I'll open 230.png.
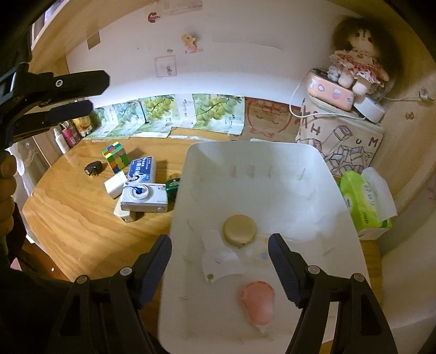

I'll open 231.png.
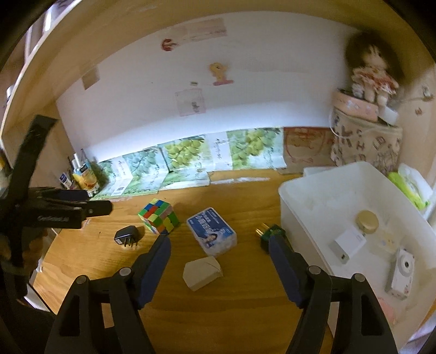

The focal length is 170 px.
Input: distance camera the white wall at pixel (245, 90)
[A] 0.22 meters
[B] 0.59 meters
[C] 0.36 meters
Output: C
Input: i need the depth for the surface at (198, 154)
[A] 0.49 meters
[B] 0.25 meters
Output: A
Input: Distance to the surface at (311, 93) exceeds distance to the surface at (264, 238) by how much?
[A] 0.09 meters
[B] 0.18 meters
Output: A
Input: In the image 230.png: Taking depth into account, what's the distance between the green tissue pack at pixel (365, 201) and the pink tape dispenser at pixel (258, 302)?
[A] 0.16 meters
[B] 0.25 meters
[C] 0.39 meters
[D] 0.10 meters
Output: B
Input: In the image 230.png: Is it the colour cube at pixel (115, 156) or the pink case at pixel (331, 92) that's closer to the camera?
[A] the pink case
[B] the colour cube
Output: A
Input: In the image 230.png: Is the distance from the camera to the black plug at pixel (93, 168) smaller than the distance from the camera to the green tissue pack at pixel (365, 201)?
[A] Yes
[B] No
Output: B
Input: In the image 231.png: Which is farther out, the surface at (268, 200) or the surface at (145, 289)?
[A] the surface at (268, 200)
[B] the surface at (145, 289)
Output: A
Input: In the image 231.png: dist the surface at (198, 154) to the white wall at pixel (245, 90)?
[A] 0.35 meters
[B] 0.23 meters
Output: B
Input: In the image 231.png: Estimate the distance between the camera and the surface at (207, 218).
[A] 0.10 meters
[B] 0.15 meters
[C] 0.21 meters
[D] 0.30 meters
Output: D
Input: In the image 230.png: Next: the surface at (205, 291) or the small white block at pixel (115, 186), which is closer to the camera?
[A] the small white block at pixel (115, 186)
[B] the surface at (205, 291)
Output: B
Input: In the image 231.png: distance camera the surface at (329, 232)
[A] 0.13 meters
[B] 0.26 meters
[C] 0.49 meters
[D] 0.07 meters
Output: B
